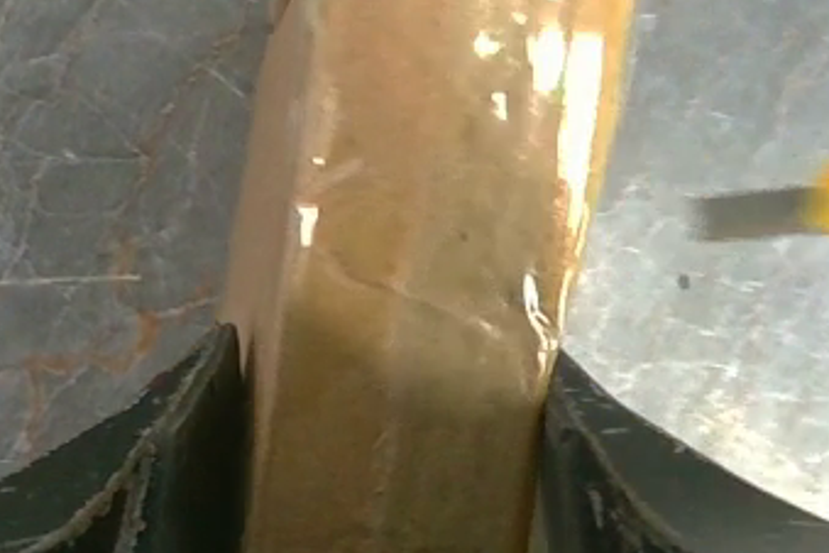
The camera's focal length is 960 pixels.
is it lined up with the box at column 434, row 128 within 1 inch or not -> no
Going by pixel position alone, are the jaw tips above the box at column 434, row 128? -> no
